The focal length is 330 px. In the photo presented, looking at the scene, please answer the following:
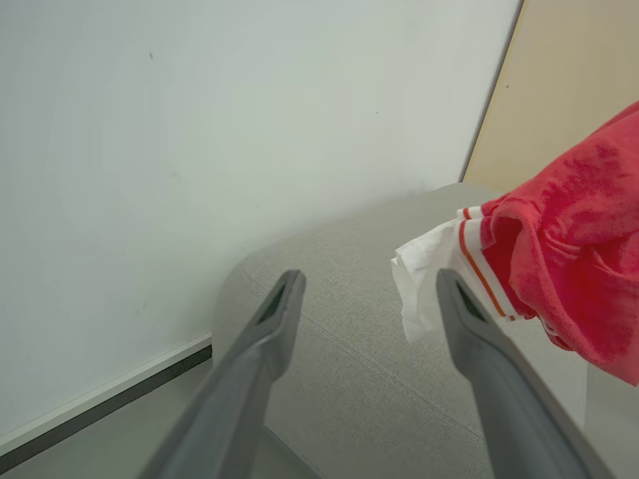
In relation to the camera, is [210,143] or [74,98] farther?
[210,143]

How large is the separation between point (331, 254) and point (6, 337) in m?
0.47

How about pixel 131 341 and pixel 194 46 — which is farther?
pixel 131 341

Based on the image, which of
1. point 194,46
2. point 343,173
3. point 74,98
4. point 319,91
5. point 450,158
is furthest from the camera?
point 450,158

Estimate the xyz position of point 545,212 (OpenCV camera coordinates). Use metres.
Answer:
(0.115, -0.014, 0.153)

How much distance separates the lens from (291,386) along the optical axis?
44.9 cm

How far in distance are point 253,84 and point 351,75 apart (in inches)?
10.45

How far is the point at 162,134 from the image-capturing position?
512mm

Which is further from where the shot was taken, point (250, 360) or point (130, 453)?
point (130, 453)

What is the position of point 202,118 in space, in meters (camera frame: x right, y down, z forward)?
(-0.184, -0.193, 0.546)

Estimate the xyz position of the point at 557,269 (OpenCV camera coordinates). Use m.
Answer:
(0.122, 0.015, 0.152)

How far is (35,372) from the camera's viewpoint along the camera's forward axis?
50.8 centimetres

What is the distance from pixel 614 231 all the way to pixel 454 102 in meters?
1.21

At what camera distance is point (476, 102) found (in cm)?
134.0

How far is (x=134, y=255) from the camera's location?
1.822ft

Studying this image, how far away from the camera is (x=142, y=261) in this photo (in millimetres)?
569

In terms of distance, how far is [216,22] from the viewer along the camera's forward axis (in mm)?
502

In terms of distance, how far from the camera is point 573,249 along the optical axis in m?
0.15

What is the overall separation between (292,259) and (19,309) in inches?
14.65

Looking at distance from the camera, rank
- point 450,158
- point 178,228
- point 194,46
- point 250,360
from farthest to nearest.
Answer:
point 450,158 > point 178,228 > point 194,46 > point 250,360

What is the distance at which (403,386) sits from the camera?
1.199ft

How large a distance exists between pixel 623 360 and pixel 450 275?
0.443 ft

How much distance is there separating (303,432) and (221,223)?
401mm
